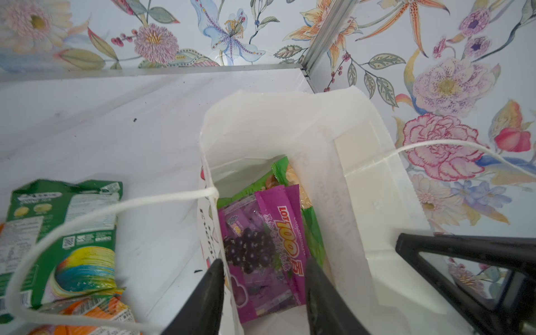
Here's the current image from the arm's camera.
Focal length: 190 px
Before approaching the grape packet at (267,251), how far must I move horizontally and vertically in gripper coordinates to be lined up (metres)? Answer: It's 0.004m right and 0.123m down in the gripper's frame.
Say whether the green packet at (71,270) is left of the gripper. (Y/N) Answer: Y
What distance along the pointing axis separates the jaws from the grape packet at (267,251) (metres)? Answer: Around 0.113m forward.
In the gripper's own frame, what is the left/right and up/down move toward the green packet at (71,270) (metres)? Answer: You'd move 0.244m left and 0.134m down.
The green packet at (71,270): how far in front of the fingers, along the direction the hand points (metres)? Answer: The green packet at (71,270) is 0.098m ahead.
